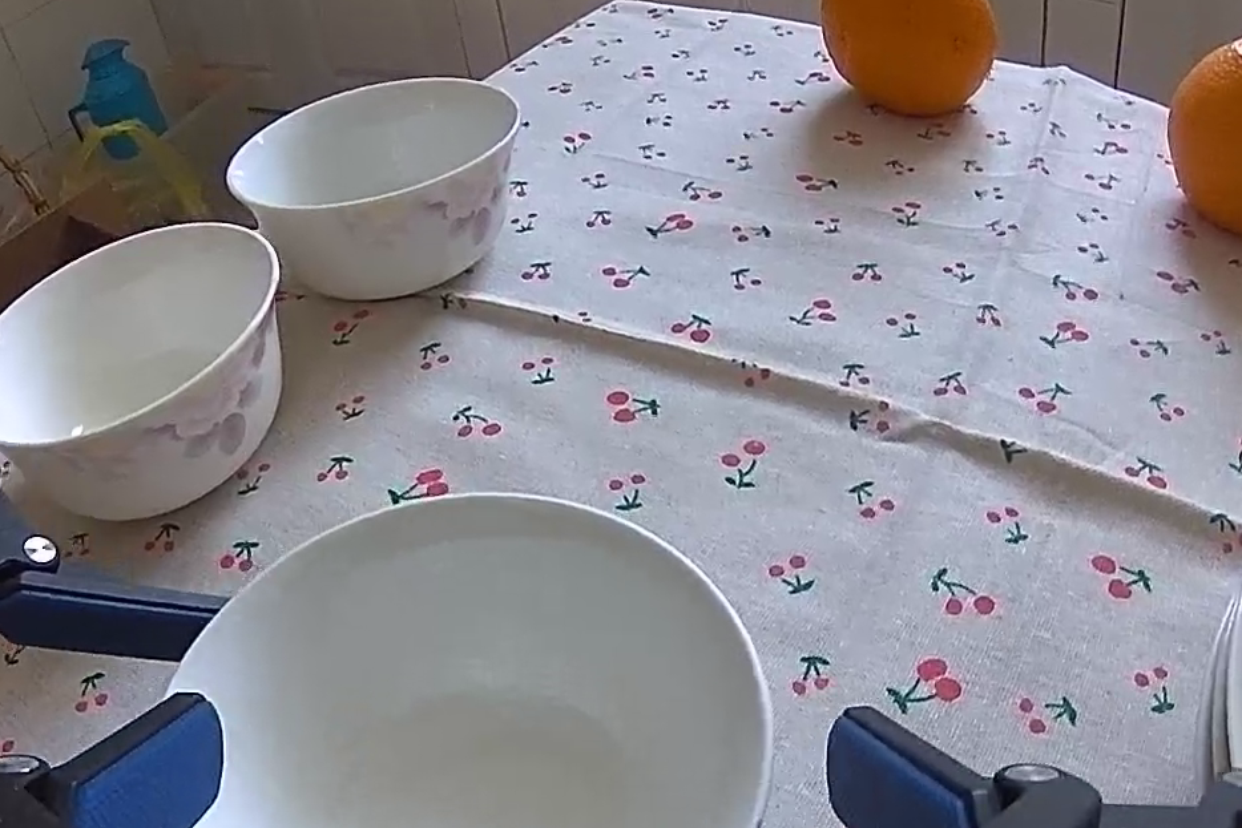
**Before I pick it up, is the smaller bowl at x=410, y=221 wider than 53 mm? (Y/N)**
Y

**Judging from the image, how far is the smaller bowl at x=410, y=221 from the cherry-print cloth at x=963, y=407, in millimeters? Tell me briefly.**
185 mm

**What distance separates the cherry-print cloth at x=963, y=407 from the camera, in millimeters? Tell me briefly.**
276 mm.

